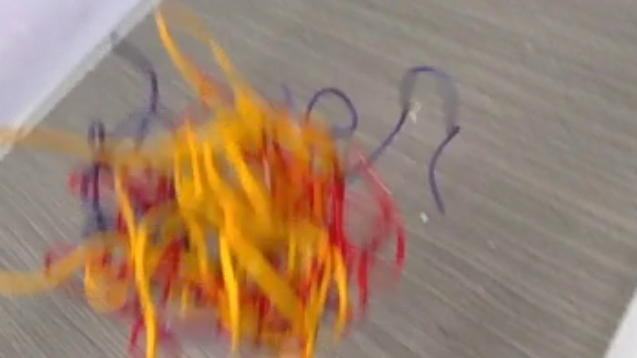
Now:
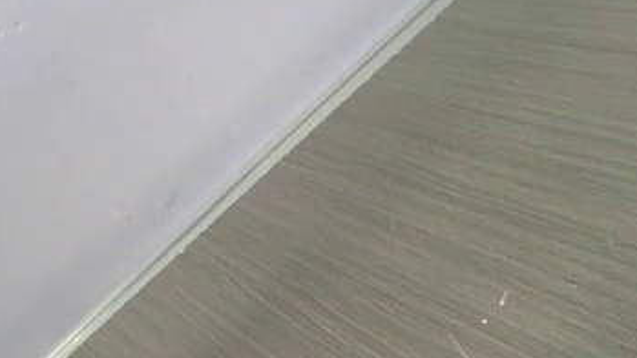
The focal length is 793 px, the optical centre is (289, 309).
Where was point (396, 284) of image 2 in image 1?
[308, 98]
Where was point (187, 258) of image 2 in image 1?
[95, 76]
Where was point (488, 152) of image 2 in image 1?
out of view
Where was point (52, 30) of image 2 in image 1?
out of view
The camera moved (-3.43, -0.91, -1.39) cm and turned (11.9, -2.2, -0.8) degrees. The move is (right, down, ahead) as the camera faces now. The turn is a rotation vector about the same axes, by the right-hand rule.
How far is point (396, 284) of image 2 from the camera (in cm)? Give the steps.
In image 1: (308, 98)
Lens distortion: small
With the camera's turn undone = (308, 98) rotated by (-11.9, 2.2, 0.8) degrees = (339, 268)
Parallax in x = 339 - 396 = -57 px
Pixels from centre = 339 - 289 = 50 px
Depth = (focal length × move right - pixels from centre × move ahead) / parallax = (793 × (-3.43) - 50 × (-1.39)) / (-57) = (-2719.99 - (-69.5)) / (-57) = -2650.49 / (-57) = 46.5 cm
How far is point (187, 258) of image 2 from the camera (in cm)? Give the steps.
In image 1: (95, 76)
Lens distortion: small
With the camera's turn undone = (95, 76) rotated by (-11.9, 2.2, 0.8) degrees = (136, 246)
Parallax in x = 136 - 187 = -51 px
Pixels from centre = 136 - 289 = -153 px
Depth = (focal length × move right - pixels from centre × move ahead) / parallax = (793 × (-3.43) - (-153) × (-1.39)) / (-51) = (-2719.99 - 212.67) / (-51) = -2932.66 / (-51) = 57.5 cm
